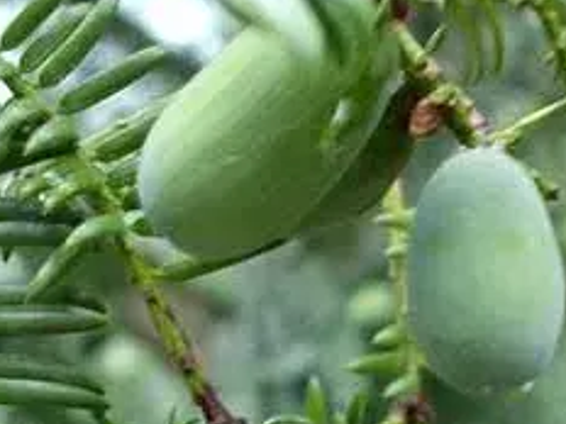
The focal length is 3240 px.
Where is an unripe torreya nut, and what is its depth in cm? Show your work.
Position in the image: (254, 144)
Edge pixels: (152, 225), (367, 59)
Size in pixels = sqrt((367 - 152)^2 + (225 - 59)^2) = 272 px
Actual size: about 2.9 cm
Distance from the camera = focal length * actual size / size in pixels = 3240 * 2.9 / 272 = 34.5 cm
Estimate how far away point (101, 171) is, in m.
0.369
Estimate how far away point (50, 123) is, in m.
0.365
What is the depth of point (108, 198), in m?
0.367
